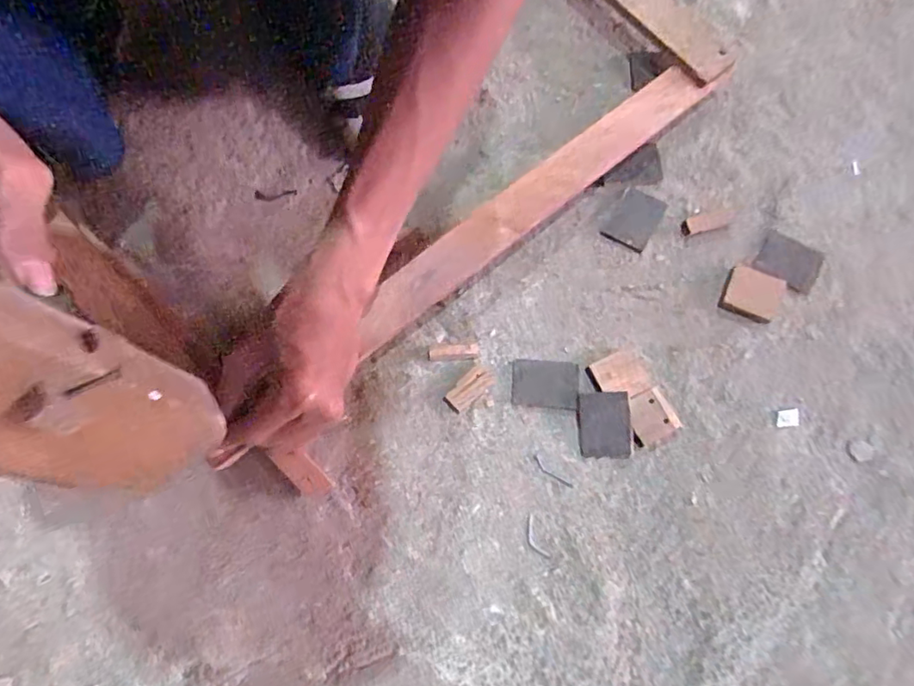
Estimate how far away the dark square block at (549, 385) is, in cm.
43.6
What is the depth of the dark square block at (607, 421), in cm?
42.6
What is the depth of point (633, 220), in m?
0.460
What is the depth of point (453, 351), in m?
0.440
